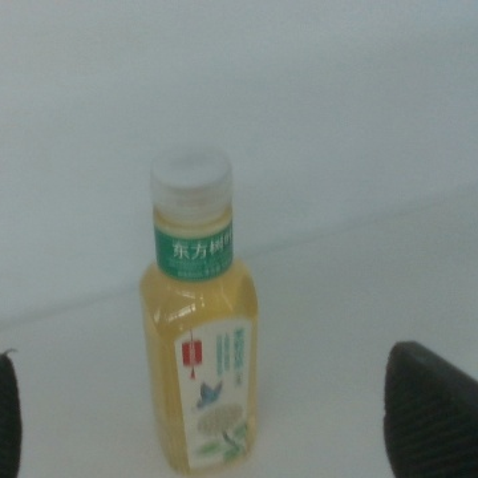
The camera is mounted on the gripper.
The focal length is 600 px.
forward distance from the fingertips along the gripper's pointing direction to the yellow tea bottle = 17.5 cm.
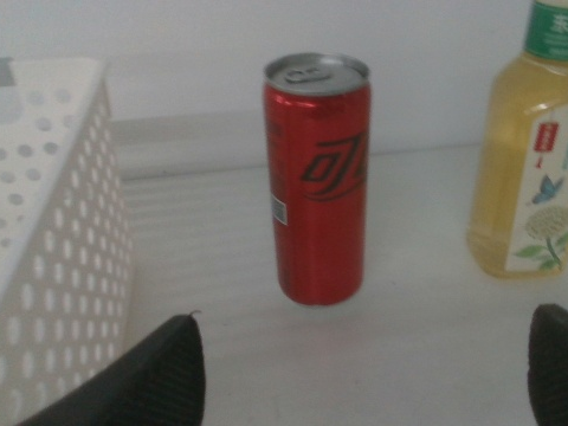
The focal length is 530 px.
forward distance from the fingertips along the gripper's pointing direction to the red can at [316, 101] = 15.1 cm.
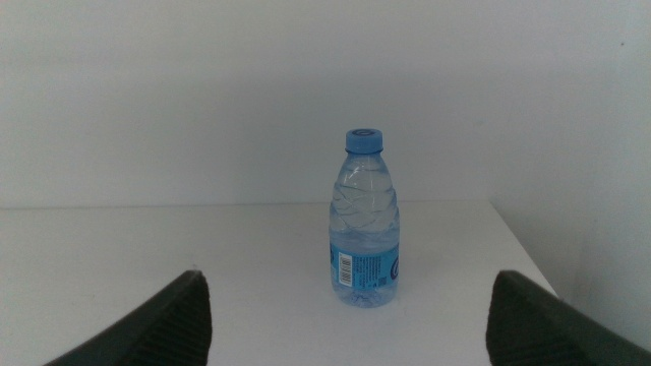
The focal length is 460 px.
forward distance from the fingertips along the gripper's pointing direction to the bottle = 26.1 cm.
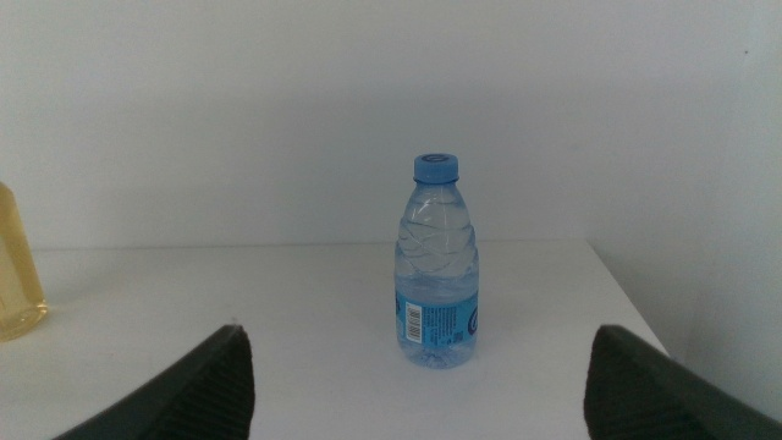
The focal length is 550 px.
forward distance from the fingertips along the gripper's pointing direction to the bottle at [435, 264] = 26.1 cm.
